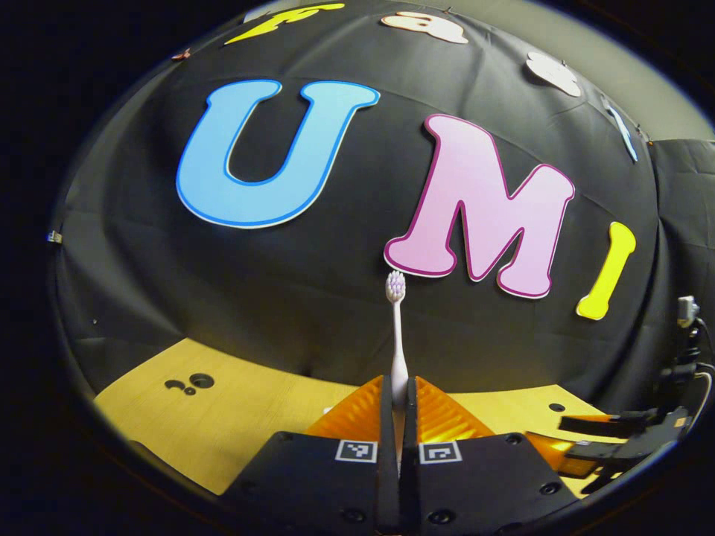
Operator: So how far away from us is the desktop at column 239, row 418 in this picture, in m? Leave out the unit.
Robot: 0.282
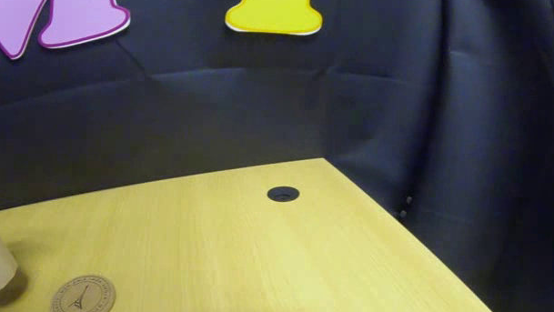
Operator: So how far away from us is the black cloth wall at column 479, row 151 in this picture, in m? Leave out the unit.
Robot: 0.465
